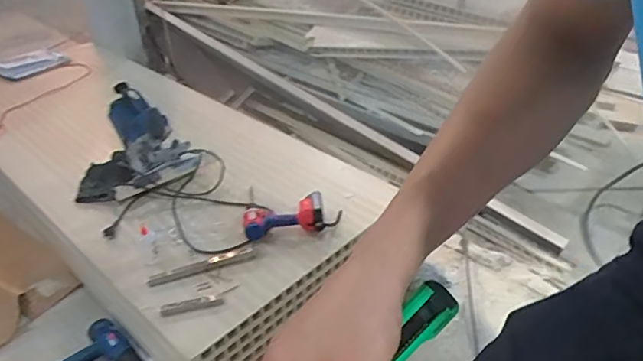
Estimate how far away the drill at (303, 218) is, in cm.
147.6
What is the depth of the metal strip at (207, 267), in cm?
137.2
